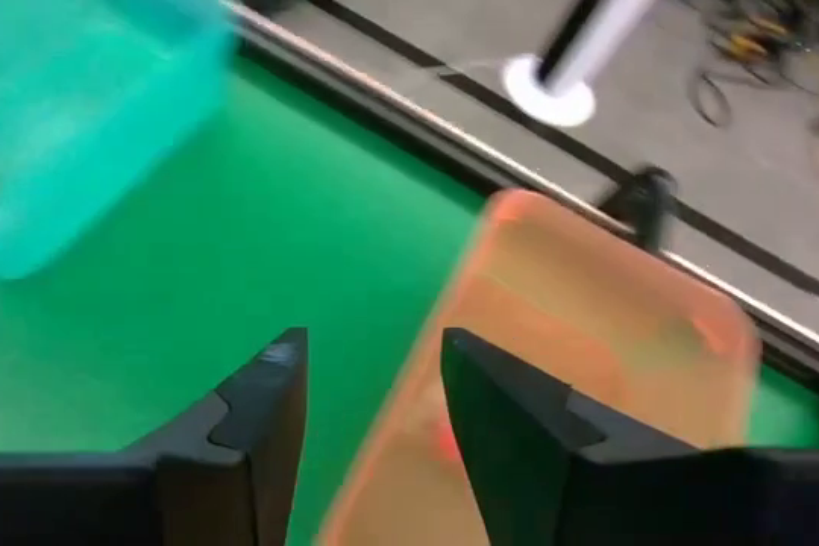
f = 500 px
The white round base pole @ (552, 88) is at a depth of 1534 millimeters.
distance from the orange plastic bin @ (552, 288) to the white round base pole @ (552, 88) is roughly 1495 millimeters
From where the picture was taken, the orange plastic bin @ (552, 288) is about 270 millimeters away.
